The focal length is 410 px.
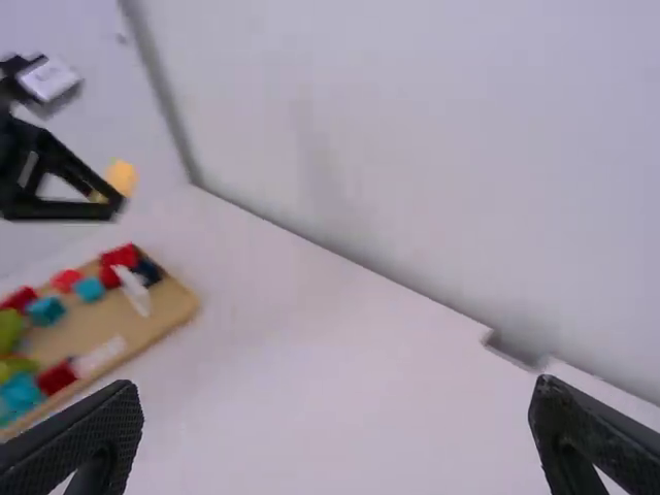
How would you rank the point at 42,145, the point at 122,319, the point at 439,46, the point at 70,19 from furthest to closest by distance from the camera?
the point at 70,19 > the point at 122,319 > the point at 439,46 > the point at 42,145

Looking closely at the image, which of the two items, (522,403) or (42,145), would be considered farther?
(522,403)

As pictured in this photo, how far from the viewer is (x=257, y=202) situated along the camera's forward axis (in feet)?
2.544

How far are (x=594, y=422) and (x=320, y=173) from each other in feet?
1.770

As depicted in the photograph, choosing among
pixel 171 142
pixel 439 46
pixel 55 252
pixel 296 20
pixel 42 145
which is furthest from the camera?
pixel 171 142

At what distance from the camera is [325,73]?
0.480 meters

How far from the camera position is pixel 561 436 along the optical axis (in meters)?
0.082

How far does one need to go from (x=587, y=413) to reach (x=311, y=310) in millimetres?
463

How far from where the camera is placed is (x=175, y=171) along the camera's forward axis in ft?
2.883

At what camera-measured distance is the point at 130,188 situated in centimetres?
34.5

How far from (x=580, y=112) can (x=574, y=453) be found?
30.5cm

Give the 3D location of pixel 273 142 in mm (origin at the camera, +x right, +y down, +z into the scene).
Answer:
(-90, -171, 633)

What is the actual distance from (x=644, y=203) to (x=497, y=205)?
0.121 metres

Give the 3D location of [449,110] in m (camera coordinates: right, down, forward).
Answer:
(0.113, -0.136, 0.387)

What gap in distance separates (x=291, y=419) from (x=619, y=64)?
1.316 feet

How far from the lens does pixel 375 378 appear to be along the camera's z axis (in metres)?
0.428

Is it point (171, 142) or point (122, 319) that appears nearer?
point (122, 319)

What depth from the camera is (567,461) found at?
8.1 centimetres

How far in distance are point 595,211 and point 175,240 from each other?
24.92 inches

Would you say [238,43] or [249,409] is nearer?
[249,409]

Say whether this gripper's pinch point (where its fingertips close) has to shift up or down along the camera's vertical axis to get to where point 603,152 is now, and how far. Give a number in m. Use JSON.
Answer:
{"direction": "up", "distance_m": 0.112}

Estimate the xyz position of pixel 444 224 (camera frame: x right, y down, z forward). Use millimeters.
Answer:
(130, -32, 464)

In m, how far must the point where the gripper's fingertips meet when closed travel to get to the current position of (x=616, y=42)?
0.314

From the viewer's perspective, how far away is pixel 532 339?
45.3cm

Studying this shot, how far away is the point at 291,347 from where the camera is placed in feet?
1.580

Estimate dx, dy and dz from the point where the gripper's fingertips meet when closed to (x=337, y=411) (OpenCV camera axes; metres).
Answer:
(0.006, 0.125, 0.308)

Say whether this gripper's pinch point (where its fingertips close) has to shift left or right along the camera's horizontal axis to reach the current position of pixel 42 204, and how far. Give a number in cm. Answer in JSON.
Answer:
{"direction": "left", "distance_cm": 21.2}
